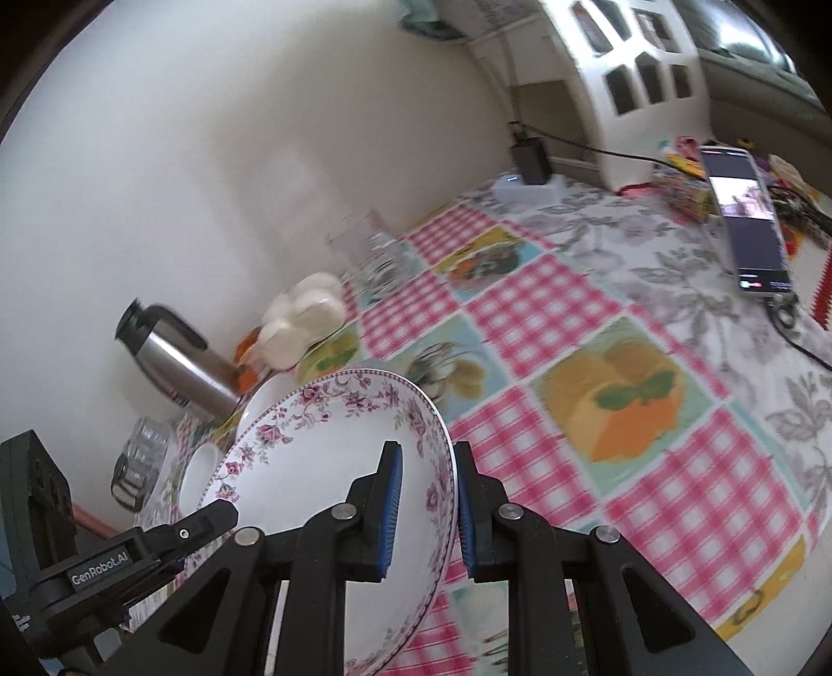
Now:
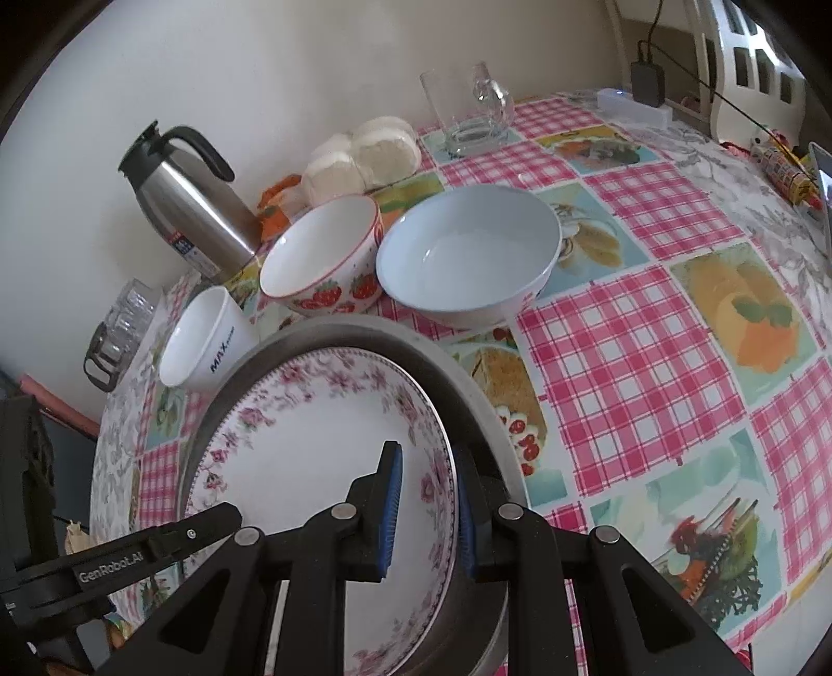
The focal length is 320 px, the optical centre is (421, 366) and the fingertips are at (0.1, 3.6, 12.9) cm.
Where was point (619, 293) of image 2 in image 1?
[479, 422]
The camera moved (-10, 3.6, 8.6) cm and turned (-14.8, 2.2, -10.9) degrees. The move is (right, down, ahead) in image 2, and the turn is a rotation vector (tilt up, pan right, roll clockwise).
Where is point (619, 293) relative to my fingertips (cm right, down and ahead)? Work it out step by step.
In image 1: (479, 422)
Lens distortion: too large to triangulate
Estimated depth ≈ 18.3 cm
Right of the camera ≈ 13.4 cm
Down from the camera ≈ -5.0 cm
Offset = (right, down, depth) − fingertips = (13.4, -5.0, 18.3) − (0.1, 3.6, 12.9) = (13.3, -8.6, 5.4) cm
Between the fingers? no
